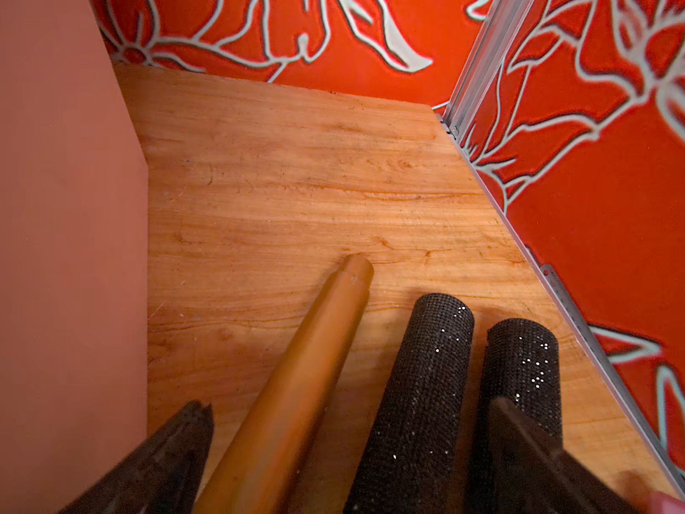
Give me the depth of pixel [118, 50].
35.9 cm.
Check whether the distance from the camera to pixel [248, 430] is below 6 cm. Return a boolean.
False
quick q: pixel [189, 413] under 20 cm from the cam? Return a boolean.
True
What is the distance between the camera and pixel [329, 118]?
36.0 cm.
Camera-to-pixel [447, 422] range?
14.2 cm.
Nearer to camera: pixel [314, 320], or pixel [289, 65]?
Pixel [314, 320].
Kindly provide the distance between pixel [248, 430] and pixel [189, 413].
5.7 cm.
